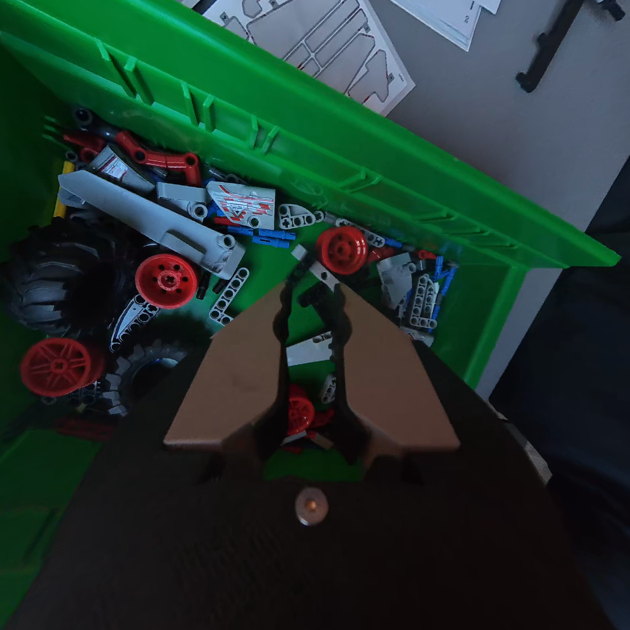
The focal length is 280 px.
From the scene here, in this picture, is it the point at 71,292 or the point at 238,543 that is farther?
the point at 71,292

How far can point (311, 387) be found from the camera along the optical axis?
0.222m

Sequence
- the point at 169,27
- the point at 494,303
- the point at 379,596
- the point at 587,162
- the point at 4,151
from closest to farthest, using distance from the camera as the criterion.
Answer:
the point at 379,596, the point at 169,27, the point at 4,151, the point at 494,303, the point at 587,162

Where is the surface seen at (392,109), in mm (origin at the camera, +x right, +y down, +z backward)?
(52, -139, -187)

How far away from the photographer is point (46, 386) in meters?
0.145

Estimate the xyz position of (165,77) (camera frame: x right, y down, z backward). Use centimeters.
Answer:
(-4.8, -7.7, -8.9)

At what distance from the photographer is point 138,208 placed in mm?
141

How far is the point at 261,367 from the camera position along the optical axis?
0.083 metres

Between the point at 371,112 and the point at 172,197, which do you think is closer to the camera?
the point at 371,112

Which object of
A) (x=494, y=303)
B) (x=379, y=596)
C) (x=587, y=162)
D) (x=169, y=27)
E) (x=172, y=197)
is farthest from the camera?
(x=587, y=162)

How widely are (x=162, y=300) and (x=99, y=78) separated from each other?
0.097 metres

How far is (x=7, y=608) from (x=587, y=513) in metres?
0.364

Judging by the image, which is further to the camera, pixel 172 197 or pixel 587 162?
pixel 587 162

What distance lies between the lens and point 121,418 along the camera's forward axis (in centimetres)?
18.0

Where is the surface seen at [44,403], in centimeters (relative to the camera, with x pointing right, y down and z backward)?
(-16.2, 5.3, -16.8)

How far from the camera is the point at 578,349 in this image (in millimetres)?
254

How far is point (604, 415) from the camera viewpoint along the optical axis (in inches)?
9.05

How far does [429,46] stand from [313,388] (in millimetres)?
252

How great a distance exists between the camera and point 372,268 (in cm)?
21.3

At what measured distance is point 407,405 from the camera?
7.3cm

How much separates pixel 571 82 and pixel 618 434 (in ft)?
0.926

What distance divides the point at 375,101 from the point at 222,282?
0.509ft

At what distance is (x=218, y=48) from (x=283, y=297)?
3.10 inches
